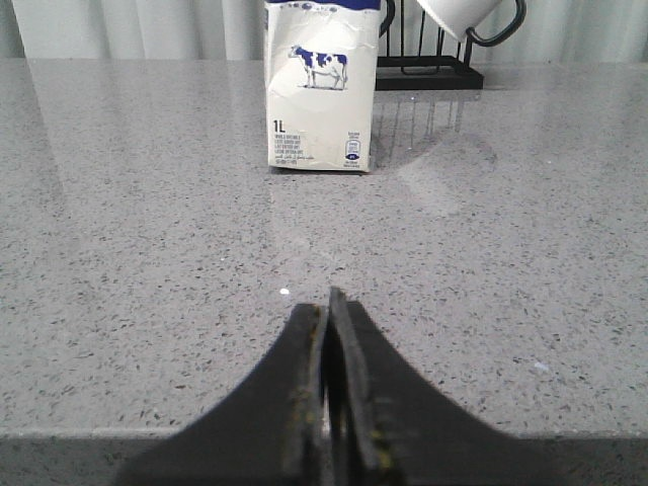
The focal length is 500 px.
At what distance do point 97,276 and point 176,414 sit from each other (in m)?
0.104

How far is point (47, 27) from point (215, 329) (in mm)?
684

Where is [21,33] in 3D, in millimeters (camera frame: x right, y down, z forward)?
(-433, -267, 714)

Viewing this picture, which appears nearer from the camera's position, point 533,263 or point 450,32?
point 533,263

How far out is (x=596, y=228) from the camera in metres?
0.294

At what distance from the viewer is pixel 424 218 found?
1.001ft

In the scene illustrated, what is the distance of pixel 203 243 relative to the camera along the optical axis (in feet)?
0.913

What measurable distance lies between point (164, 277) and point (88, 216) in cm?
9.1

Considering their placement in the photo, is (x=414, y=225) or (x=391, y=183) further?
(x=391, y=183)

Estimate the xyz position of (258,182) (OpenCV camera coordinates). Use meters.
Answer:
(-0.047, -0.027, 0.350)

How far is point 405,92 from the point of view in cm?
57.7

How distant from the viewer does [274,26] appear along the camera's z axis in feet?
1.030

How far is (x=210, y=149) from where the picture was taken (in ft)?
1.339

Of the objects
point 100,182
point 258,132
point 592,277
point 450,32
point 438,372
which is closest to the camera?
point 438,372

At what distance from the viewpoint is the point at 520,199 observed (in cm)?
32.6

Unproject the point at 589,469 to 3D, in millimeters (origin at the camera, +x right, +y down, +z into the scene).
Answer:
(92, 87, 174)

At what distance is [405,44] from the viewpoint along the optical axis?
70.0cm

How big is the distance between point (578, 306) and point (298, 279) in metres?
0.131

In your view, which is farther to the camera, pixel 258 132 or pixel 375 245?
pixel 258 132

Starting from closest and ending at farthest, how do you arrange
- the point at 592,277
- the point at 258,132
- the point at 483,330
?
the point at 483,330 → the point at 592,277 → the point at 258,132

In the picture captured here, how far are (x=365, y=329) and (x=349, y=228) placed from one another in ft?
0.630

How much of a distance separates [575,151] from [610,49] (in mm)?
433

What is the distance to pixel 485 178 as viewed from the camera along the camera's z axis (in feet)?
1.174
